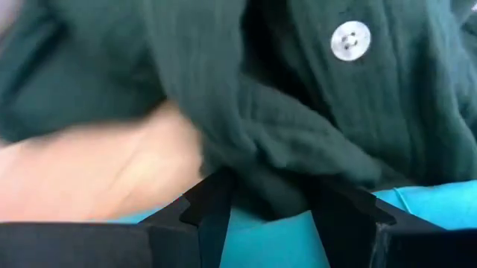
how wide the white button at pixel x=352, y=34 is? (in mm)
12 mm

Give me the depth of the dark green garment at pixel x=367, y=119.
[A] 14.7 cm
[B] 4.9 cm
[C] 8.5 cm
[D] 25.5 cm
[C]

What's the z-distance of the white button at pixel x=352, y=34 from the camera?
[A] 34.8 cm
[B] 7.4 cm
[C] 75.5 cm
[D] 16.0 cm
[B]

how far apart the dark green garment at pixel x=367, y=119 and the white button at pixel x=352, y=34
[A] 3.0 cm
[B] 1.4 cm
[A]

